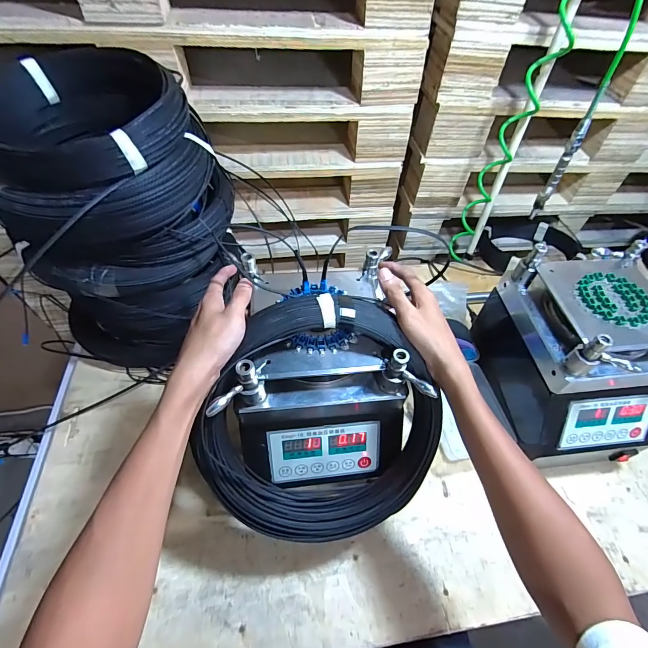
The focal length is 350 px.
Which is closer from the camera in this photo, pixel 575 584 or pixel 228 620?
pixel 575 584

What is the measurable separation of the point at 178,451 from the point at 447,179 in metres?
0.84

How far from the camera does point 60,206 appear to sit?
0.49 metres

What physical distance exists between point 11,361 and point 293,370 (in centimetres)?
142.3

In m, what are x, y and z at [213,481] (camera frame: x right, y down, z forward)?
(-0.129, 0.186, 0.410)

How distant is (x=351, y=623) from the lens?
0.47 m

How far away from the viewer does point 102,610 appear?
0.873 feet

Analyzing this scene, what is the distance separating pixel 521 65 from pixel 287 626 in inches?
42.66

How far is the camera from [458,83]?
0.72m

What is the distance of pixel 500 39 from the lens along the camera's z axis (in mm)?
668

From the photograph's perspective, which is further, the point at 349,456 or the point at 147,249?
the point at 147,249

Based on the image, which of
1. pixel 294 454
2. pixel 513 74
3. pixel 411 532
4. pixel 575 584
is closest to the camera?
pixel 575 584

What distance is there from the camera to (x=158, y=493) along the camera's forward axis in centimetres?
31.7

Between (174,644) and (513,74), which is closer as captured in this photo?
(174,644)

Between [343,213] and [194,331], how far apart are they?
0.68 meters

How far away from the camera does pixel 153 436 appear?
12.74 inches

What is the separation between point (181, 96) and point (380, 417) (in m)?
0.57

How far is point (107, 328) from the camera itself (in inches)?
27.30

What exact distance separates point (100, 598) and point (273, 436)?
0.23 meters

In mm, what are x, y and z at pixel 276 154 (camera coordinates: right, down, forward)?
(-108, -392, 851)

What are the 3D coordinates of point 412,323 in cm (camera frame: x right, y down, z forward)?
(10.2, 0.0, 39.7)

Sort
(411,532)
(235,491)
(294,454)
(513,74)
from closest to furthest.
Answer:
(235,491), (294,454), (411,532), (513,74)

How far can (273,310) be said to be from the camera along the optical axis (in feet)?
1.33
